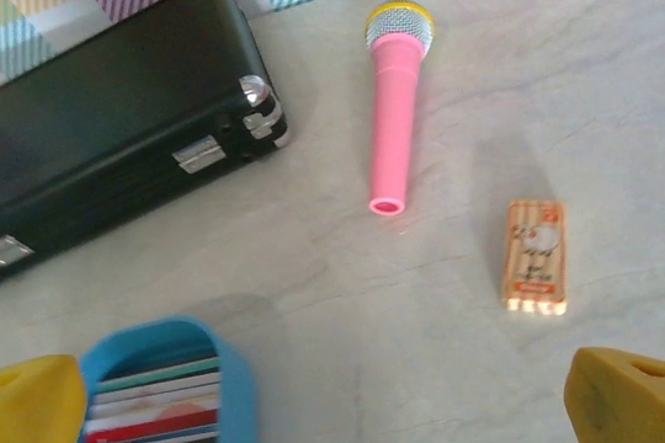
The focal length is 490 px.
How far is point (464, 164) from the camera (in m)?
0.311
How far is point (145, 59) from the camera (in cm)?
39.6
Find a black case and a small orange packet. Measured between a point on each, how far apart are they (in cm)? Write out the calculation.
Black case: at (88, 134), depth ≈ 35.9 cm
Small orange packet: at (536, 256), depth ≈ 24.6 cm
Offset in the image plane ≈ 29.2 cm
Depth offset = 35.9 − 24.6 = 11.3 cm
Straight-line distance = √(offset in the image plane² + depth offset²) = √(29.2² + 11.3²) = 31.3 cm
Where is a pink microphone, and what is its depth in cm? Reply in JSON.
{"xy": [393, 110], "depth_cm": 32.1}
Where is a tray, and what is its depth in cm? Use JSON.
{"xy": [232, 393], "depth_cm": 23.6}
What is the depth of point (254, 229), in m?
0.339
